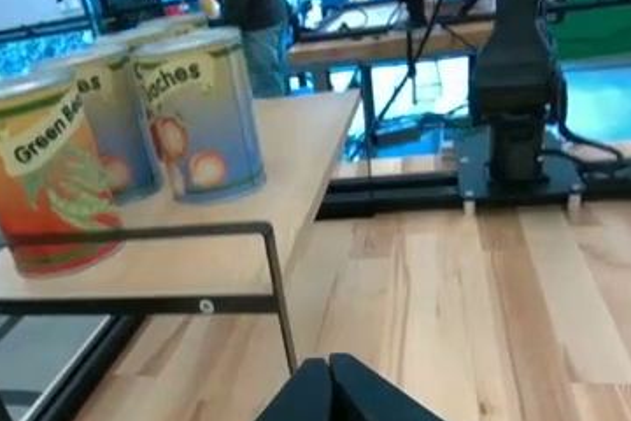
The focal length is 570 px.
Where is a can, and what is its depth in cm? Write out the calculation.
Pixel: (190, 67)
Edges: (149, 127), (250, 107)
Apparent size = √((250 - 149)² + (127 - 107)²) = 103 px
Real size ≈ 6.6 cm
Depth = focal length × real size / apparent size = 570 × 6.6 / 103 = 36.5 cm
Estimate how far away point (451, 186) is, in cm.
66.1
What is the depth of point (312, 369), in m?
0.099
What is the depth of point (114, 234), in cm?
27.3
